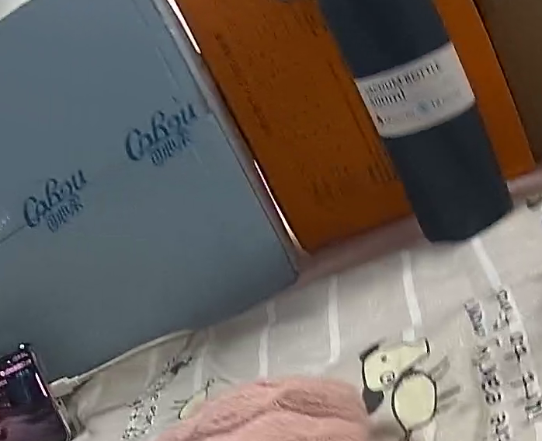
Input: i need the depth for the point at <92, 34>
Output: 36.6 cm.
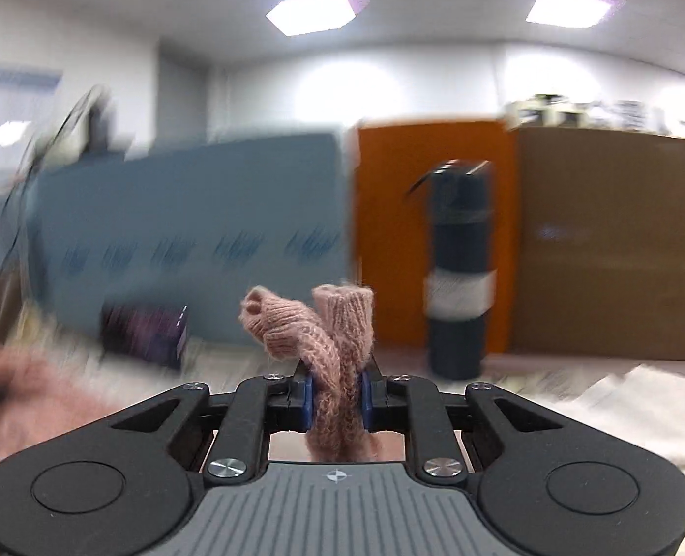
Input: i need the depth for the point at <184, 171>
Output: 39.2 cm.
